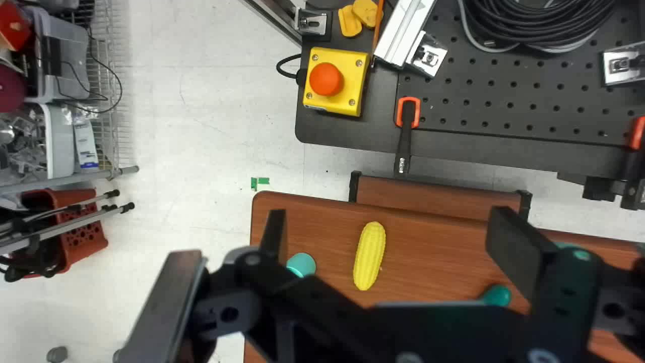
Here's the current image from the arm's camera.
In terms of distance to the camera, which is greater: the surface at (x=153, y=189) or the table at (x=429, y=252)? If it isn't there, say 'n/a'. the surface at (x=153, y=189)
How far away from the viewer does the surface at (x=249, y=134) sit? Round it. 5 feet
